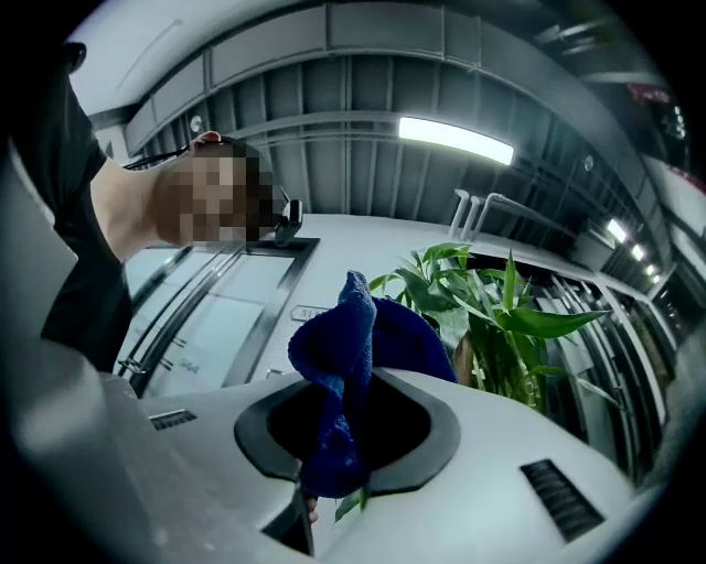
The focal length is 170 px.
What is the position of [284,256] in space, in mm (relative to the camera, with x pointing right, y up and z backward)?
(-633, 242, -1469)

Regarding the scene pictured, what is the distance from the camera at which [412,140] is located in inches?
52.73

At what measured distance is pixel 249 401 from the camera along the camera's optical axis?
5.7 centimetres

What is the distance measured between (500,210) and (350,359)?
254.1 cm

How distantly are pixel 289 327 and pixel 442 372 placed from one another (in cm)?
88.5

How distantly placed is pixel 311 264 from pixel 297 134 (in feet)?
4.982

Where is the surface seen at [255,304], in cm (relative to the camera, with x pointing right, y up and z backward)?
(-66.7, -15.3, -104.8)

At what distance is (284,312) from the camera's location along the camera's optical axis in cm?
93.9

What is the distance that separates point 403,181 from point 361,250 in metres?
1.054

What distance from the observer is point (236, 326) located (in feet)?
3.000

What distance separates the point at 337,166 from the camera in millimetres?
1690

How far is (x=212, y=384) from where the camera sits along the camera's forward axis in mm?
632

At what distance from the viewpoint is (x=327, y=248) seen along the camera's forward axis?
4.756 feet

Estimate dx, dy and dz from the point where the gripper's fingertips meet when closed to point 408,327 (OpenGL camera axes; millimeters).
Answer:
(45, 22, -2)

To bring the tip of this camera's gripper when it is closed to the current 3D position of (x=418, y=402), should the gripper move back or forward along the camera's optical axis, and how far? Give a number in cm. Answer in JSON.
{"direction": "back", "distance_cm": 4.4}

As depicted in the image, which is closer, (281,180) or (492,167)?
(492,167)

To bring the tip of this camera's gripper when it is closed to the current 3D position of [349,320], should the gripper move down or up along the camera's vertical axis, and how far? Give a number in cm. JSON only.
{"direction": "up", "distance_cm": 3.4}

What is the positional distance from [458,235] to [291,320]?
1.831 metres

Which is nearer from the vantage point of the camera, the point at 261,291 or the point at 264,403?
the point at 264,403

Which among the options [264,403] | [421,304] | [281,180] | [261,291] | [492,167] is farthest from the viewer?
[281,180]

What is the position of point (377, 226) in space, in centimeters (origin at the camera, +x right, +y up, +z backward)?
(27.9, 62.5, -179.9)

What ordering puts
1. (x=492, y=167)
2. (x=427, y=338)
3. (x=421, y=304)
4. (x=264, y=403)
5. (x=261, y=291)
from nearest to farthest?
1. (x=264, y=403)
2. (x=427, y=338)
3. (x=421, y=304)
4. (x=261, y=291)
5. (x=492, y=167)

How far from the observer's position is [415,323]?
108 mm

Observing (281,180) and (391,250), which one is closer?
(391,250)

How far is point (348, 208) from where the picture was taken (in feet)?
6.610

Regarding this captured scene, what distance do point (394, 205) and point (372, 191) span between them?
1.041 ft

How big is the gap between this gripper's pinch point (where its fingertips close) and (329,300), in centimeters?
91.4
